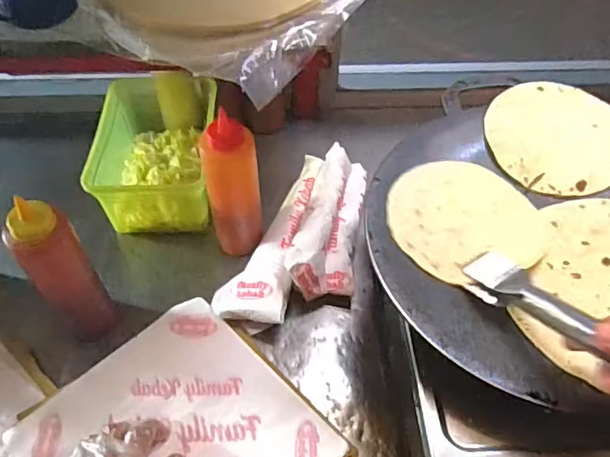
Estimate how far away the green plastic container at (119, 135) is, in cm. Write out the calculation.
Edges: (147, 76), (147, 233)
Physical size ≈ 21.9 cm
Size in pixels = 233 - 76 = 157 px
Focal length ≈ 520 px
Depth = focal length × physical size / size in pixels = 520 × 21.9 / 157 = 72.5 cm
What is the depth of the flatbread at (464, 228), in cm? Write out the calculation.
Edges: (387, 225), (544, 226)
Physical size ≈ 15.0 cm
Size in pixels = √((544 - 387)² + (226 - 225)²) = 157 px
Depth = focal length × physical size / size in pixels = 520 × 15.0 / 157 = 49.7 cm
